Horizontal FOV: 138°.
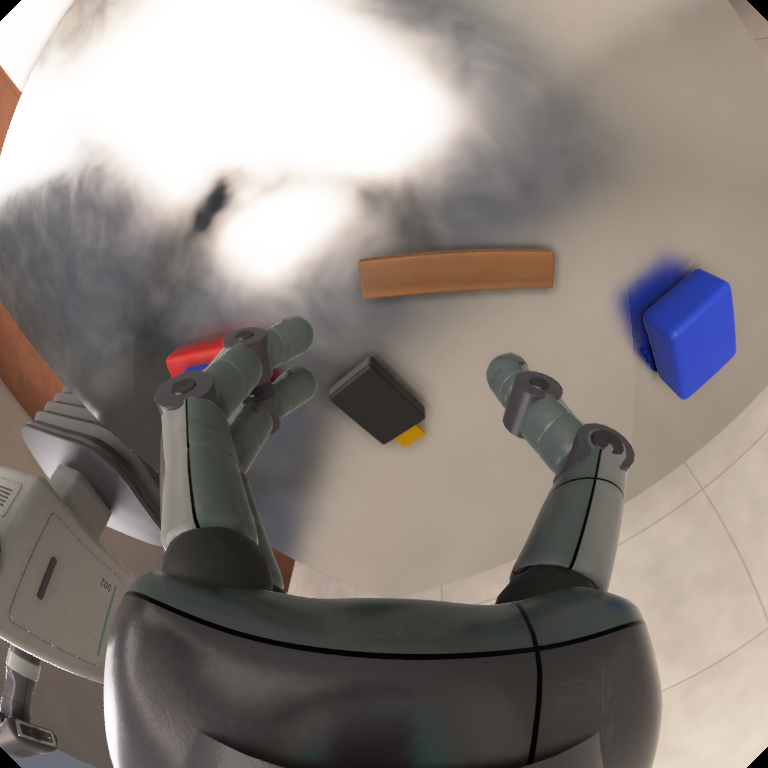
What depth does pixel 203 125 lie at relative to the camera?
154 millimetres

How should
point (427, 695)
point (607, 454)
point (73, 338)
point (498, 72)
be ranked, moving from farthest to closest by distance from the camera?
1. point (73, 338)
2. point (498, 72)
3. point (607, 454)
4. point (427, 695)

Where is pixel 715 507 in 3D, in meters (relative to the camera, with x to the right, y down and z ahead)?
(0.574, 0.214, 0.303)

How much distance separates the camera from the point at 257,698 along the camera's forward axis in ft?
0.06

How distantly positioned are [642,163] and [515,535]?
18.38 inches

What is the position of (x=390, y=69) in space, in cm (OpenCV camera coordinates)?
(0.4, -20.6, 13.6)

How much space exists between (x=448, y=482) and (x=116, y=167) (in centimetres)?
46.1

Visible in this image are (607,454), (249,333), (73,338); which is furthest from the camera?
(73,338)

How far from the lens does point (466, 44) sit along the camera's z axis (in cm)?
12.0

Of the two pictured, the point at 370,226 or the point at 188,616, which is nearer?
the point at 188,616

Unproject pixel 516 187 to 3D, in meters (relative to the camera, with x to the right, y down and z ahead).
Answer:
(0.091, -0.135, 0.177)

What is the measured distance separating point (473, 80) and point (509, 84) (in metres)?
0.03

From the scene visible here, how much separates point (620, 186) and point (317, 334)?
0.892ft

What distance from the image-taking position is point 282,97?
0.15 m

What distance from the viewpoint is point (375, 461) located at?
0.32 metres

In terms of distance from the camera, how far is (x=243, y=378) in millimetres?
89

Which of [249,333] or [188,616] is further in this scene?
[249,333]

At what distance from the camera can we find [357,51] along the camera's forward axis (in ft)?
0.42

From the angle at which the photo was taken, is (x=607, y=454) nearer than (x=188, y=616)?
No

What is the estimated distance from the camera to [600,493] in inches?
2.28

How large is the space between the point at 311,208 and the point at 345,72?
10.5 cm

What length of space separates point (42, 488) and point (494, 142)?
69.1 centimetres

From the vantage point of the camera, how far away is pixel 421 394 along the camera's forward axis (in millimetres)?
273
